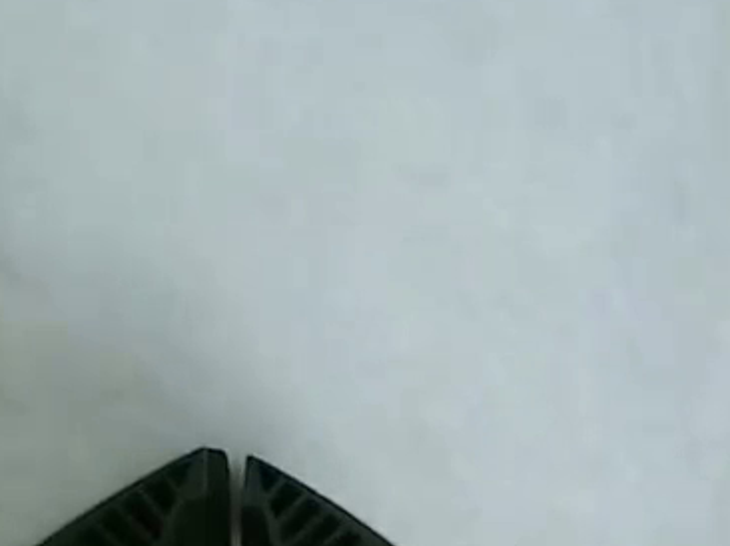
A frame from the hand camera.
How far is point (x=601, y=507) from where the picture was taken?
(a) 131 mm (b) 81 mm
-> (a) 131 mm
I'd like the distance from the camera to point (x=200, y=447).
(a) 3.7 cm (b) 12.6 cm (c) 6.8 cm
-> (b) 12.6 cm
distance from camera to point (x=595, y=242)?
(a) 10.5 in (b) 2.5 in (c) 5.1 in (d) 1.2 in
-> (c) 5.1 in
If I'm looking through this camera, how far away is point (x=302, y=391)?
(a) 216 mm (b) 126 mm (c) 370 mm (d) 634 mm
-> (b) 126 mm
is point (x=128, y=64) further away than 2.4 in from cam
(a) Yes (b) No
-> (a) Yes
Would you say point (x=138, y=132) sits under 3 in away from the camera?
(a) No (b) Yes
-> (a) No
